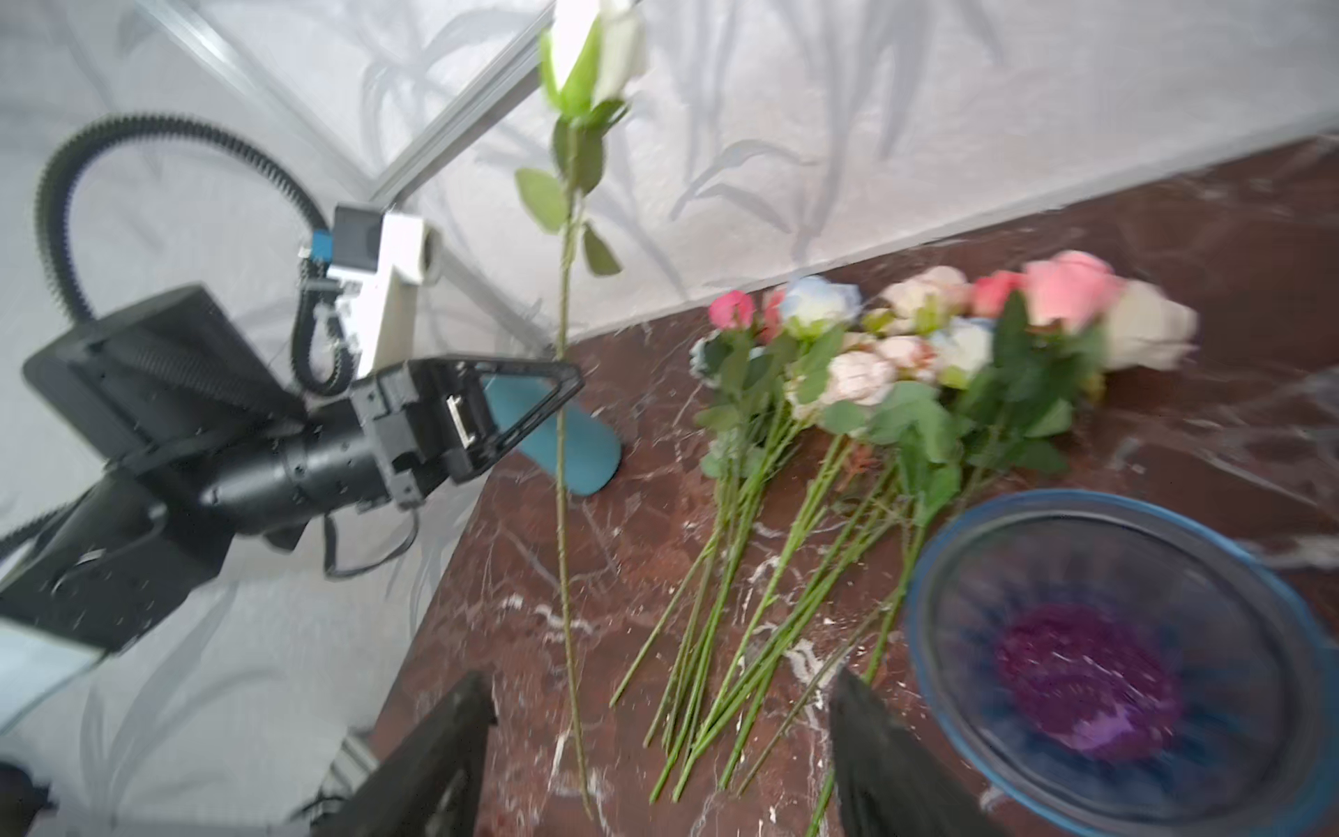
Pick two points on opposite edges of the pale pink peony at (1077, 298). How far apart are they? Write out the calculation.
Real span ≈ 5.2 cm
Edges: (1069, 251), (1082, 328)
Span in the image = √((1082 − 1069)² + (328 − 251)²) = 78 px
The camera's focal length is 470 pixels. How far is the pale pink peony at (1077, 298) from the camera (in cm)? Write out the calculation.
Distance = focal length × real span ÷ span in the image = 470 × 5.2 ÷ 78 = 31.3 cm
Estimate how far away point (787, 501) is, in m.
0.493
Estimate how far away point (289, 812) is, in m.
0.688
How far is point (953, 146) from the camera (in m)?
0.501
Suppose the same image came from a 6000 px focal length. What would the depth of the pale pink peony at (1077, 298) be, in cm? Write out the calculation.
Distance = focal length × real span ÷ span in the image = 6000 × 5.2 ÷ 78 = 400.0 cm
